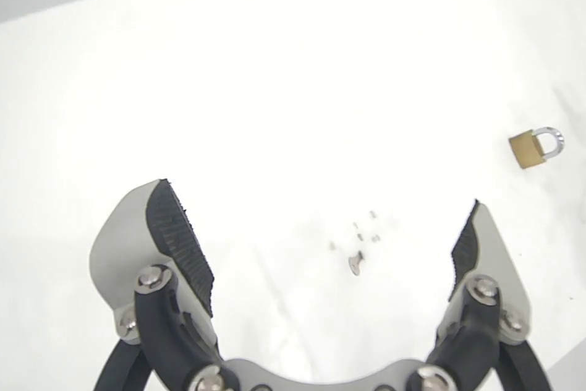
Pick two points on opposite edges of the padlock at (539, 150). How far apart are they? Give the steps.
Actual size ≈ 4.2 cm
Opposite edges: (532, 130), (544, 162)
Apparent size = sqrt((544 - 532)^2 + (162 - 130)^2) = 34 px
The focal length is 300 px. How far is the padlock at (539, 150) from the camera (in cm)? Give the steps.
Distance from the camera = focal length * actual size / apparent size = 300 * 4.2 / 34 = 37.1 cm
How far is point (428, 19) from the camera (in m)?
0.387
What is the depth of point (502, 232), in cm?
35.8
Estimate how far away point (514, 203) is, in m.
0.369
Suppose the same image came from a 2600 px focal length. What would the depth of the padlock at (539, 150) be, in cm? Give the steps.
Distance from the camera = focal length * actual size / apparent size = 2600 * 4.2 / 34 = 321.2 cm
